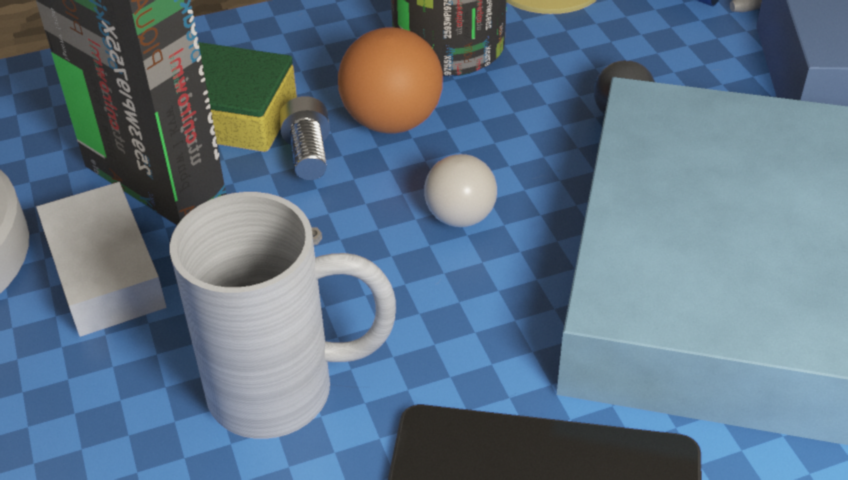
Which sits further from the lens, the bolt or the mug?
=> the bolt
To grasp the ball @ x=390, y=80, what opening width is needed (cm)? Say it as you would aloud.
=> six centimetres
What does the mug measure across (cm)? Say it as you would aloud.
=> ten centimetres
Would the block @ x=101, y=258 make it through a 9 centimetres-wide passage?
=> yes
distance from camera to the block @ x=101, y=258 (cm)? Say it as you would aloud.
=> sixty-five centimetres
